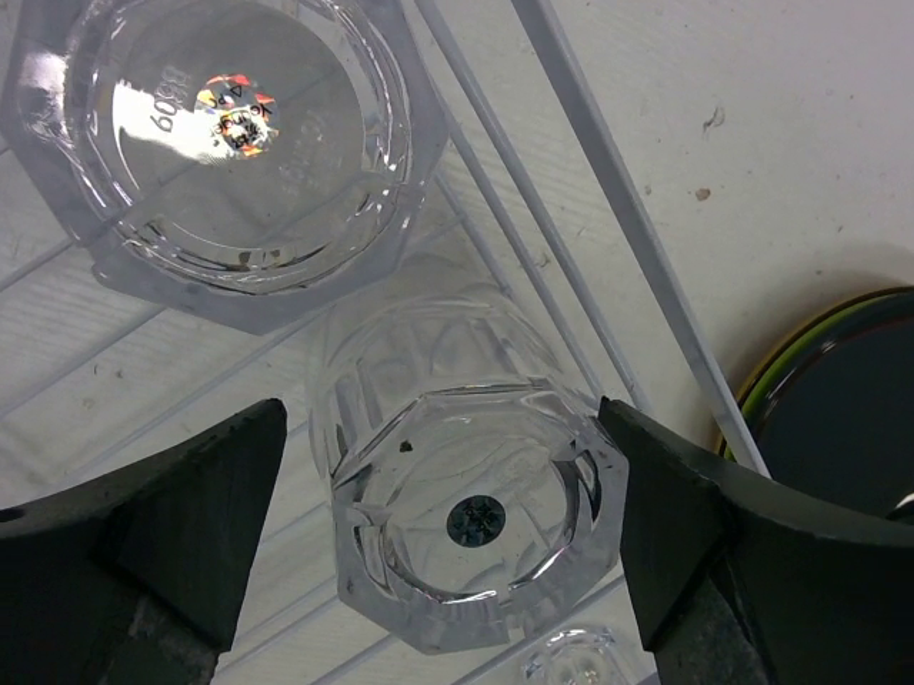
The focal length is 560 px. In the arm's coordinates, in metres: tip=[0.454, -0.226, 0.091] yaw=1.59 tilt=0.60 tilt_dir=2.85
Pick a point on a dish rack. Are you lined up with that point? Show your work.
Dish rack: pixel (129, 374)
Where the gripper would land if lowered vertically: (435, 438)
Gap right in the picture ≈ -0.100 m
Gap up in the picture ≈ -0.001 m
Picture right, in the arm's axes = (cos(yaw), sin(yaw)) = (cos(1.59), sin(1.59)) = (-0.019, 1.000)
Picture up, in the arm's axes = (-sin(yaw), cos(yaw)) = (-1.000, -0.019)
Move = gap right × picture right + gap up × picture up = -0.100 × (-0.019, 1.000) + (-0.001) × (-1.000, -0.019) = (0.003, -0.100) m
Goal = tip + move = (0.454, -0.226) + (0.003, -0.100) = (0.457, -0.326) m
Distance to move = √(0.003² + (-0.100)²) = 0.100 m
Lined up (within 0.02 m)? 0.100 ≥ 0.02, so no
